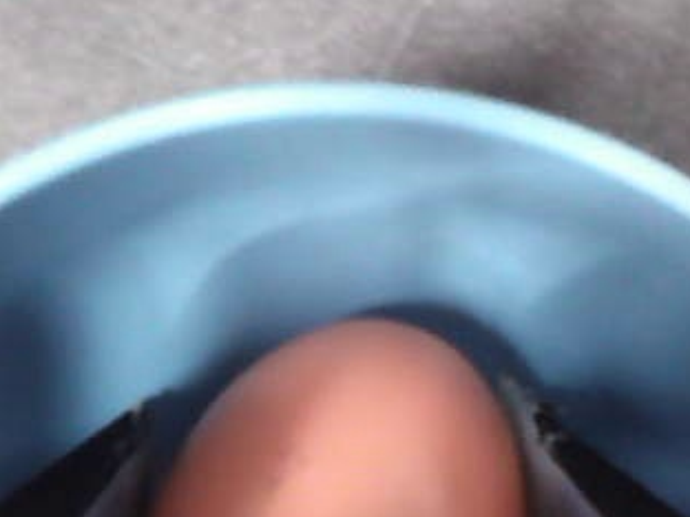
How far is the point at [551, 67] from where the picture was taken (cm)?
I'd say 14.6 cm.
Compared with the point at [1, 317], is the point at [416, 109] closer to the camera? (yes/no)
Yes.
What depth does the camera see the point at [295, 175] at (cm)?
Maybe 10.6 cm.
